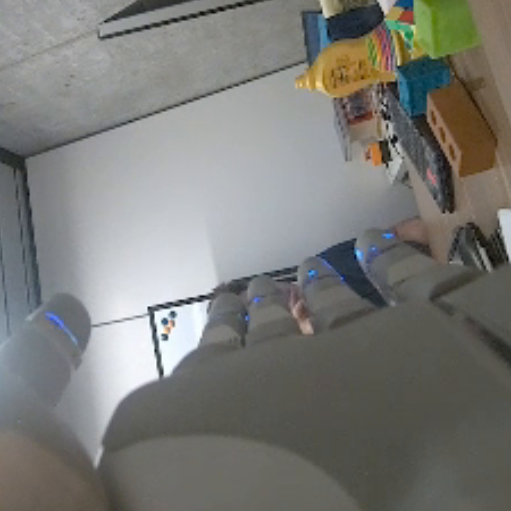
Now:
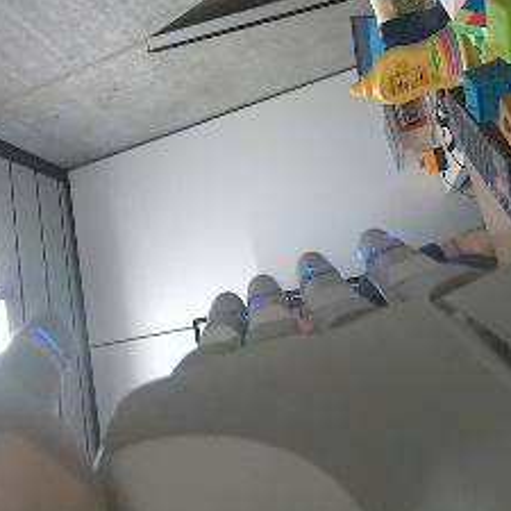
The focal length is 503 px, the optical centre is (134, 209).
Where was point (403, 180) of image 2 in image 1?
[350, 172]
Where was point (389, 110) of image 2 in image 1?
[337, 103]
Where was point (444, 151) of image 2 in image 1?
[387, 143]
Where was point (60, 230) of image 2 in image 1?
[16, 219]
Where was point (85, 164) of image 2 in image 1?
[41, 152]
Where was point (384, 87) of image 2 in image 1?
[327, 80]
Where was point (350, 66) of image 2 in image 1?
[303, 60]
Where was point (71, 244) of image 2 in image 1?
[28, 232]
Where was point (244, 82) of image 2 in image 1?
[200, 73]
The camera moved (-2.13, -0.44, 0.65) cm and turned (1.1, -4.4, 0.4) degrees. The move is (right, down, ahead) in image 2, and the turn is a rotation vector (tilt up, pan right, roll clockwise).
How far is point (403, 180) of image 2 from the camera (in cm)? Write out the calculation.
Match in image 1: (350, 172)
Lens distortion: small
With the camera's turn undone = (350, 172) rotated by (-1.1, 4.4, -0.4) degrees = (397, 179)
Parallax in x = 397 − 403 = -6 px, too small to triangulate
Estimated depth ≈ 206.8 cm
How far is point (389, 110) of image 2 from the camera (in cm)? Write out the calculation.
Match in image 1: (337, 103)
Lens distortion: small, but non-square pixels can throw off triangulation
Estimated depth ≈ 203.1 cm
